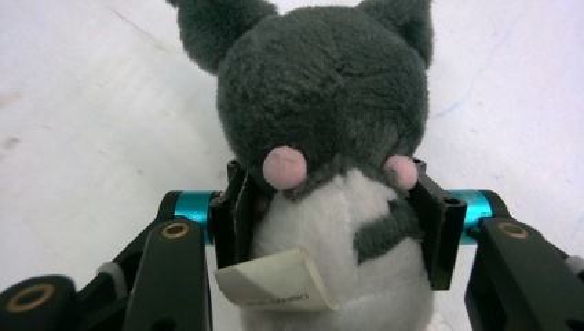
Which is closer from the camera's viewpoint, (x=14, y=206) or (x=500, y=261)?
(x=500, y=261)

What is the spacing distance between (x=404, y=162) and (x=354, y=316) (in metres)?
0.041

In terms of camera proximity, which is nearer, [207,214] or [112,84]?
[207,214]

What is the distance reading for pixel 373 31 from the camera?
7.4 centimetres

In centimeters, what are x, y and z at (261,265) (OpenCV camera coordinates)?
(-0.7, 2.3, 6.9)

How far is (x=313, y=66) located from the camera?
0.231 feet

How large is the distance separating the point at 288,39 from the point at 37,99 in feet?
0.602

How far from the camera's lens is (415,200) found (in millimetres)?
86

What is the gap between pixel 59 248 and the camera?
0.149 m

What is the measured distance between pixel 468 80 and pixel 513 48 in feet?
0.106

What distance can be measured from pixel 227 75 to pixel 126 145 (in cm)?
11.5

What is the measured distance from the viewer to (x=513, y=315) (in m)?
0.052

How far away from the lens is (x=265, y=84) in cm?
7.1

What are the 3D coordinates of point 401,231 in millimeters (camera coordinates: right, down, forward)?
(28, 16, 75)

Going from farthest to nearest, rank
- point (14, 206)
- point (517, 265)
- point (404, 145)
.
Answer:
1. point (14, 206)
2. point (404, 145)
3. point (517, 265)

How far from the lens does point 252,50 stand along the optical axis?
0.073 metres

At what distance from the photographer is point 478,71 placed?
0.160 m

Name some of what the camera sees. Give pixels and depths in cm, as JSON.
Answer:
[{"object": "grey plush", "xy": [331, 117], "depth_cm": 7.3}]
